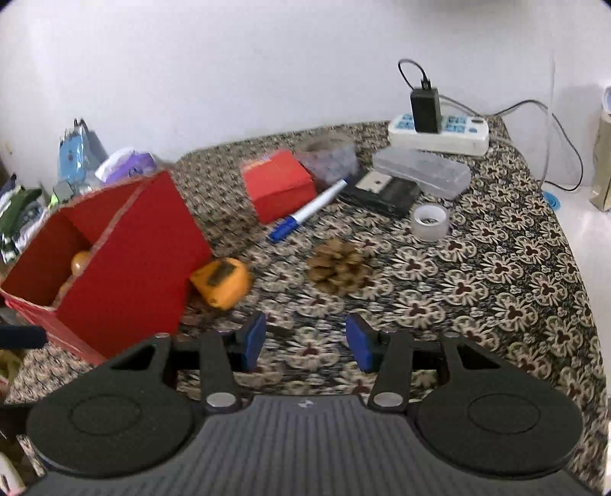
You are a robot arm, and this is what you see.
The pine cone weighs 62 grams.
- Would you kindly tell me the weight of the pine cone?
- The pine cone weighs 62 grams.
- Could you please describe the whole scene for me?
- A robot gripper with blue fingertips is held over a surface with a dark floral pattern, in front of a plain white wall. On the surface are a large red open box, a smaller red box, a pine cone, a marker, a roll of tape, a yellow and black item and some clear plastic containers. At the back, a black adapter is plugged into a white power strip.
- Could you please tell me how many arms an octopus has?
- An octopus has eight arms.
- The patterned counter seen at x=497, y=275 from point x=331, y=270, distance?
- Around 0.159 m
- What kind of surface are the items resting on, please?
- A dark, floral-patterned surface.
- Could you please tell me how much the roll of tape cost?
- Sorry, the photo can't tell me.
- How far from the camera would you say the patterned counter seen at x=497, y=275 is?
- Around 0.224 m
